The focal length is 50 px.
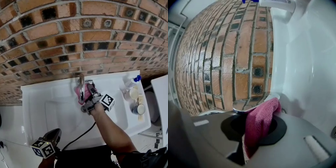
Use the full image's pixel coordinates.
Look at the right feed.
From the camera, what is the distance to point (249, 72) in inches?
6.85

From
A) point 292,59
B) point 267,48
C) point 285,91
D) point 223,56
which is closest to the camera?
point 292,59

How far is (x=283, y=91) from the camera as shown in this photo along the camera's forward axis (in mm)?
136

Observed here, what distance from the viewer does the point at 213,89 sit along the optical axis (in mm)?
206

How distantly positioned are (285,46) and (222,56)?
0.763 feet

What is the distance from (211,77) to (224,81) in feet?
0.256

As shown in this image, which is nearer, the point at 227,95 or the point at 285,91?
the point at 285,91

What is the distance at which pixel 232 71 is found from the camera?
0.594 ft

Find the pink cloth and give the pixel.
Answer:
(259, 126)

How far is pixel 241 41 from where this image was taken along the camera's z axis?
155mm

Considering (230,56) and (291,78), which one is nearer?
(291,78)

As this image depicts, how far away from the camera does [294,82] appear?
0.102 meters

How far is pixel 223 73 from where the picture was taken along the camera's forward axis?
0.612 feet

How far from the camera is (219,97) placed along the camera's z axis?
0.209 meters

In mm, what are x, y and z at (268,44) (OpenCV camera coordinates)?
(60, -145, 147)

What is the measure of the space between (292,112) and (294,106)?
0.054 feet

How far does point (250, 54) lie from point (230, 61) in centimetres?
8.0

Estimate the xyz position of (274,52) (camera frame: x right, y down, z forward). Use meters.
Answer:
(0.076, -0.112, 0.145)
